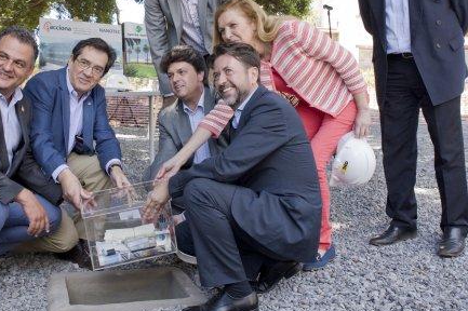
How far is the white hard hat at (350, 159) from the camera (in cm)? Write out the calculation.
Endpoints: (353, 132), (353, 186)
Physical size ≈ 32.3 cm
Apparent size = 186 - 132 = 54 px
Focal length ≈ 580 px
Depth = focal length × physical size / apparent size = 580 × 32.3 / 54 = 346.9 cm
